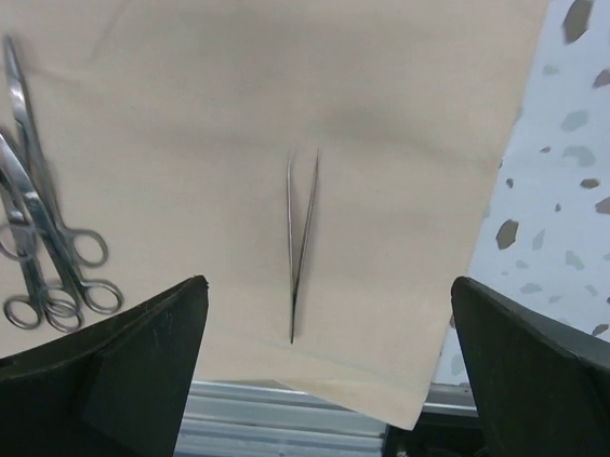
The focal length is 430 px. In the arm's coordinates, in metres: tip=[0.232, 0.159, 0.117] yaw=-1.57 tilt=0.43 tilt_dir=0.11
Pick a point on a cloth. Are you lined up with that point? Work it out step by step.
Cloth: at (178, 84)
Going straight down, the gripper lands at: (340, 187)
Gap right in the picture: about -0.084 m
Gap up in the picture: about 0.057 m
Picture right, in the arm's axes = (cos(yaw), sin(yaw)) = (cos(-1.57), sin(-1.57)) = (0.001, -1.000)
Picture up, in the arm's axes = (-sin(yaw), cos(yaw)) = (1.000, 0.001)
Move = gap right * picture right + gap up * picture up = -0.084 * (0.001, -1.000) + 0.057 * (1.000, 0.001) = (0.057, 0.084) m
New position = tip + move = (0.232, 0.159) + (0.057, 0.084) = (0.289, 0.243) m
Length of the move = sqrt(0.057^2 + 0.084^2) = 0.102 m
Lined up (within 0.02 m)? 0.102 >= 0.02, so no
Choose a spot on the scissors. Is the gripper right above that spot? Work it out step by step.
Scissors: at (13, 176)
Going straight down, the gripper lands at: (340, 187)
Gap right in the picture: about -0.194 m
Gap up in the picture: about 0.005 m
Picture right, in the arm's axes = (cos(yaw), sin(yaw)) = (cos(-1.57), sin(-1.57)) = (0.001, -1.000)
Picture up, in the arm's axes = (-sin(yaw), cos(yaw)) = (1.000, 0.001)
Move = gap right * picture right + gap up * picture up = -0.194 * (0.001, -1.000) + 0.005 * (1.000, 0.001) = (0.005, 0.194) m
New position = tip + move = (0.232, 0.159) + (0.005, 0.194) = (0.237, 0.353) m
Length of the move = sqrt(0.005^2 + 0.194^2) = 0.194 m
Lined up (within 0.02 m)? 0.194 >= 0.02, so no
